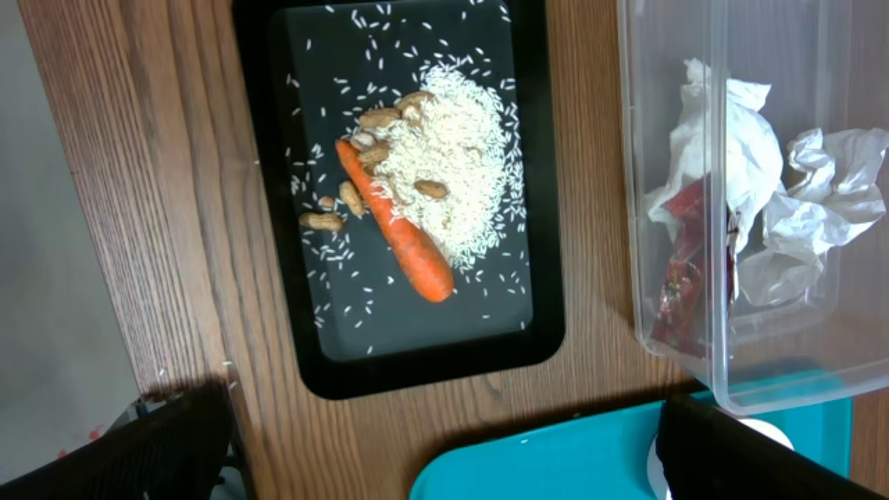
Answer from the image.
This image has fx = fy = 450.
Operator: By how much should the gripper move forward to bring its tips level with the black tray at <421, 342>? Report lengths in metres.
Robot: 0.210 m from the fingertips.
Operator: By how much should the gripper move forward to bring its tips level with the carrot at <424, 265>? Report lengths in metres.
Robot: 0.205 m from the fingertips.
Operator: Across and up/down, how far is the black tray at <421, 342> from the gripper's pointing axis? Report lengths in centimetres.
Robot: Move the gripper 1.9 cm left and 14.3 cm down.
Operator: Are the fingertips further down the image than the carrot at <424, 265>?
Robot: Yes.
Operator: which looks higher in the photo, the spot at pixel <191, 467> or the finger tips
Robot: In the photo, the finger tips appear higher than the spot at pixel <191, 467>.
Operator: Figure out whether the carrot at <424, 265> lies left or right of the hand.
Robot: Going by the photo, left.
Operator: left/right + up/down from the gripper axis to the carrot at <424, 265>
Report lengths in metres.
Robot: To center the carrot at <424, 265> on the tool axis, the gripper moves 0.015 m left and 0.074 m down.
